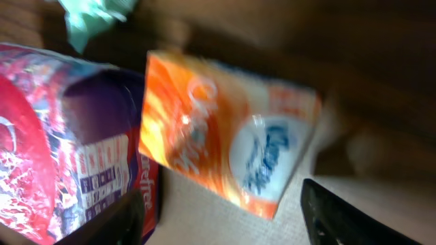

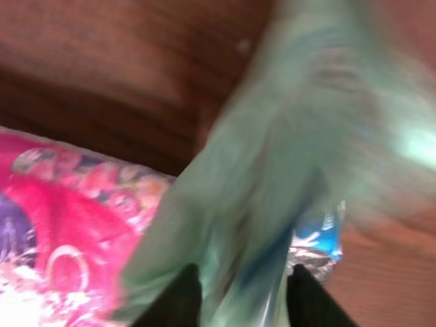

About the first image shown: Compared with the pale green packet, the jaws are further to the right in the image.
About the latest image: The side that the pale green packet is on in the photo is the right.
